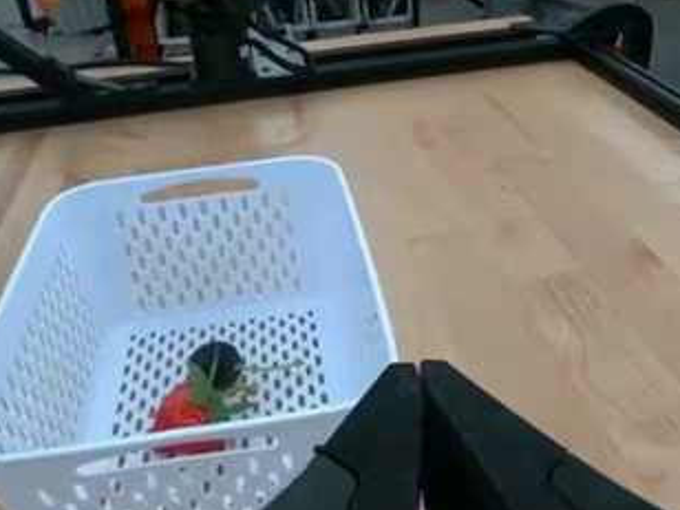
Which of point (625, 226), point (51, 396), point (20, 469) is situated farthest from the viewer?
point (625, 226)

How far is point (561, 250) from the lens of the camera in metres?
0.47

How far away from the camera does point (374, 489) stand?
6.4 centimetres

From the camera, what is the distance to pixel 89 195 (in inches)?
15.31

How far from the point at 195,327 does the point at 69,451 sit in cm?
18.9

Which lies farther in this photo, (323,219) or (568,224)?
(568,224)

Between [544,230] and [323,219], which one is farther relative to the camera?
[544,230]

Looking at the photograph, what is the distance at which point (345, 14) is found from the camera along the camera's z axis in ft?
9.27

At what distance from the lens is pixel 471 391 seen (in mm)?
90

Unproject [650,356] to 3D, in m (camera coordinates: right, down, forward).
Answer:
(0.164, 0.054, 0.372)

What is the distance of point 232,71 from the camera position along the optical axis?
2.503 ft

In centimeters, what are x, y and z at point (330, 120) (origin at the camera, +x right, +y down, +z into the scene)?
(-1.0, -13.4, 71.1)

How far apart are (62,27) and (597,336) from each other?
11.041 feet

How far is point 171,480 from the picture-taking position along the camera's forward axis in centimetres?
24.5

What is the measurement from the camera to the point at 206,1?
2.257 ft

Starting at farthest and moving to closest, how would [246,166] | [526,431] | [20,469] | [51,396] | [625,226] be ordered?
[625,226]
[246,166]
[51,396]
[20,469]
[526,431]

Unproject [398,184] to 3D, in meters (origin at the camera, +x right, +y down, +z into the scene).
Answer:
(0.047, -0.057, 0.574)

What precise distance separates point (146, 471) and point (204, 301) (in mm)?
190

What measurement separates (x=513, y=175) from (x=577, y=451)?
11.58 inches

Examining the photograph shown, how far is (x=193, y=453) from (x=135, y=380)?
153mm

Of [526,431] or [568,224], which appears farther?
[568,224]

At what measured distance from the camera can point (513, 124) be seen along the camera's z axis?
0.66 metres

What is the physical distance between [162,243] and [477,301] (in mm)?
190
